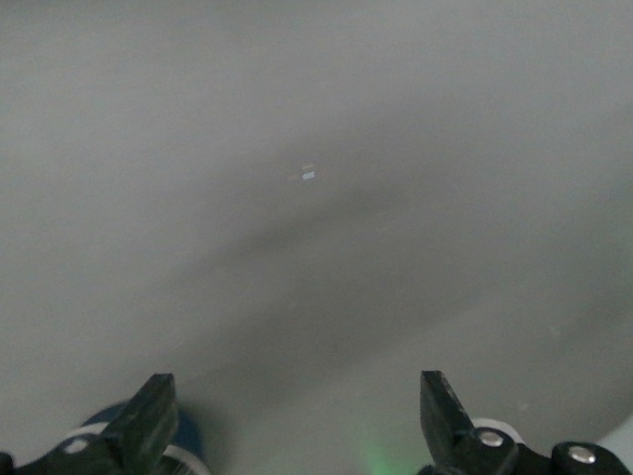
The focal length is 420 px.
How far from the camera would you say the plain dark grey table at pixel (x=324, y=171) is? approx. 0.497m
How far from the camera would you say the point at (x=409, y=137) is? approx. 0.520m
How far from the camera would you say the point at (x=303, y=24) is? approx. 0.444m
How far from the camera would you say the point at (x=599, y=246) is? approx. 0.683m
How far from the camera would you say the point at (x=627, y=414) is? approx. 0.846m
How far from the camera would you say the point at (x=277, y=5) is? approx. 0.432m
